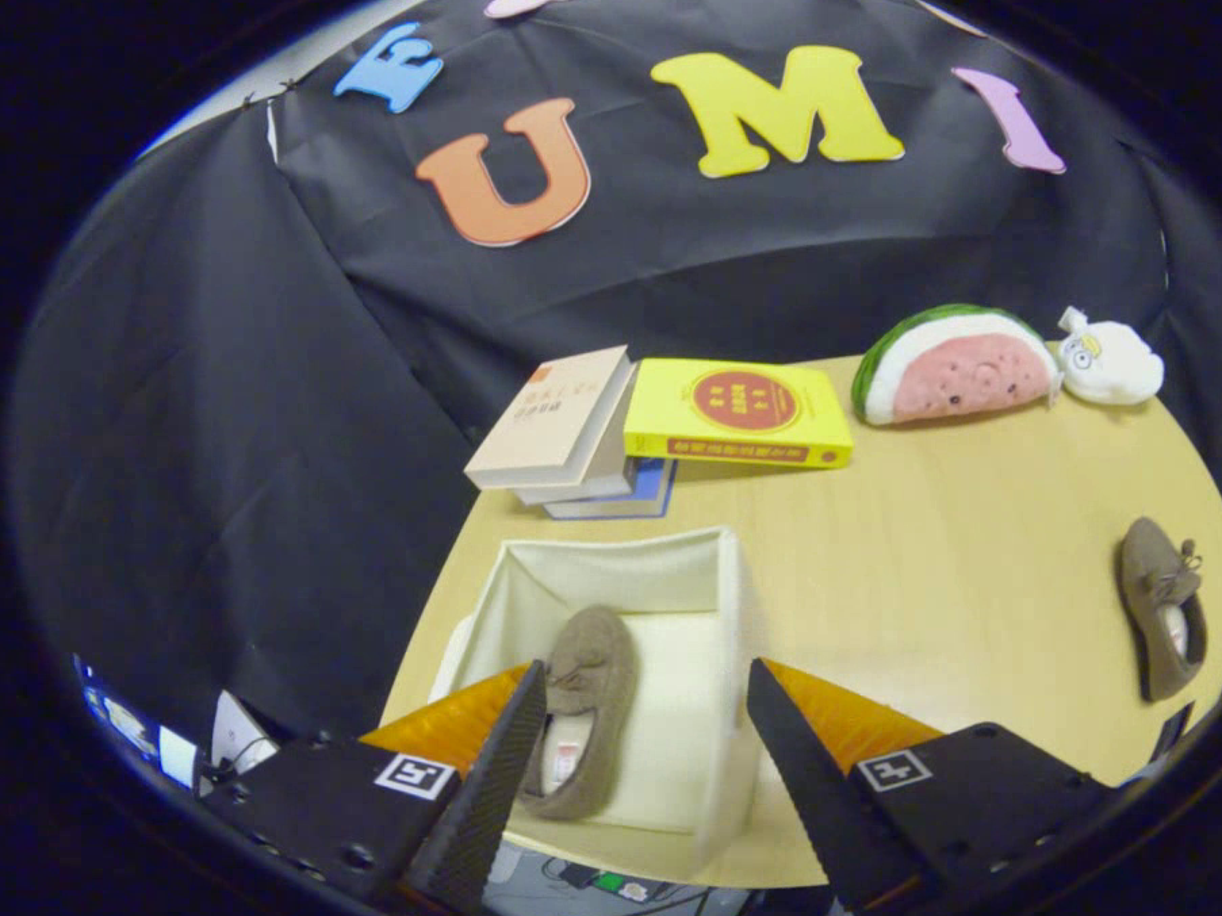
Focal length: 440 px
Estimate the physical length of the yellow book from the picture. Use a full sentence.
Measured end to end, the yellow book is approximately 10.5 inches.
